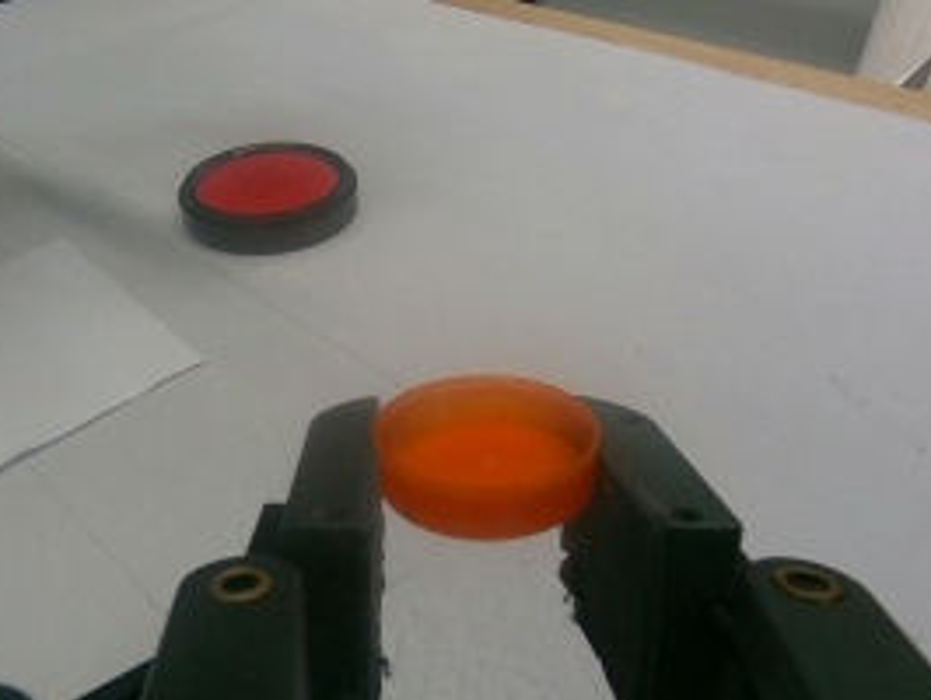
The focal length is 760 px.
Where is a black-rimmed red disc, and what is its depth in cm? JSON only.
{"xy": [267, 197], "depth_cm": 28.6}
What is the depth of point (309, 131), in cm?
35.8
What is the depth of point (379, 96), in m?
0.386
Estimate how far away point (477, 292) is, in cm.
25.7
